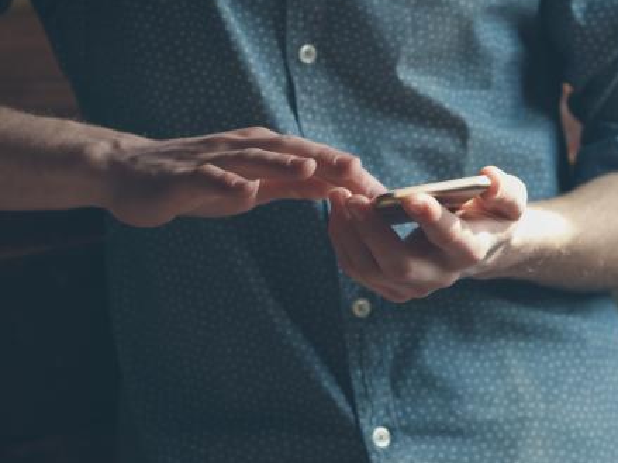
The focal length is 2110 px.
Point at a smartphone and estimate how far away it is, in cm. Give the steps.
Position in the image: (437, 190)
Edge pixels: (376, 207), (490, 182)
Span in pixels = √((490 - 376)² + (207 - 182)²) = 117 px
Actual span ≈ 7.9 cm
Distance = focal length · actual span / span in pixels = 2110 · 7.9 / 117 = 142.5 cm
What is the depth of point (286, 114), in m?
1.567
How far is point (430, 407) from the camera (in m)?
1.602
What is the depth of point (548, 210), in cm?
160.5
